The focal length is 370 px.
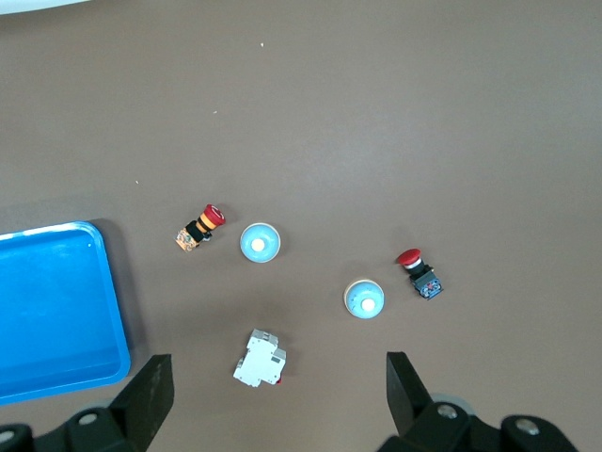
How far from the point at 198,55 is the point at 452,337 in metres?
0.617

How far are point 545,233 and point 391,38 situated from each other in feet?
1.325

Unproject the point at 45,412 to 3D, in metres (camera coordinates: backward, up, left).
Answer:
(-0.609, -0.312, 0.434)

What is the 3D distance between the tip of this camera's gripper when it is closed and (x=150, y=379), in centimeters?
5.6

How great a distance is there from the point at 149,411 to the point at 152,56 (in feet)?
1.890

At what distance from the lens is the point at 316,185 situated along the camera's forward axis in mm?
585

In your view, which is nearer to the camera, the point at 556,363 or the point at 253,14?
the point at 253,14

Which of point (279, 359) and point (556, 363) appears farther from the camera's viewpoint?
point (556, 363)

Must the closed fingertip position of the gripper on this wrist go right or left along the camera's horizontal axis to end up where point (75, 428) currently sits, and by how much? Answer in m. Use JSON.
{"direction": "left", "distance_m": 0.052}

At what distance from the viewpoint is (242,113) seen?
1.879 ft

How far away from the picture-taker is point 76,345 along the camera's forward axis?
0.598m

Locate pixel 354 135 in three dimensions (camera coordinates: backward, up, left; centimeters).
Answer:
(-57.9, 14.7, -8.1)

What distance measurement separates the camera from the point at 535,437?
0.091 metres

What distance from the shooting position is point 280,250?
593mm

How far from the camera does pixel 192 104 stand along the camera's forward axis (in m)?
0.570

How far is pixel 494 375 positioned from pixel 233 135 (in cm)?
59.3

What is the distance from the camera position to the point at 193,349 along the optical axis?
0.604 metres

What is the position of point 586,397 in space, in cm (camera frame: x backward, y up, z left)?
(-62.3, -29.4, -48.9)

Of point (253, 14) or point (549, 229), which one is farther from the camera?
point (549, 229)

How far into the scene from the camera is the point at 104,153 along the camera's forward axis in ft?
1.883

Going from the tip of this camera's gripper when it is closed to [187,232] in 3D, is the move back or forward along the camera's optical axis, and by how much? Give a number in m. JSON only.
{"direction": "forward", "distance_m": 0.395}

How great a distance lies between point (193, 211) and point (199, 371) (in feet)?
0.880

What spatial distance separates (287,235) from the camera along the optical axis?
59.1 cm

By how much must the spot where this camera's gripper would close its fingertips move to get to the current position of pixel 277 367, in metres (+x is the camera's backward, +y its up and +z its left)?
(-0.409, -0.161, 0.029)

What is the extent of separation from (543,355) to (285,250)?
0.475m
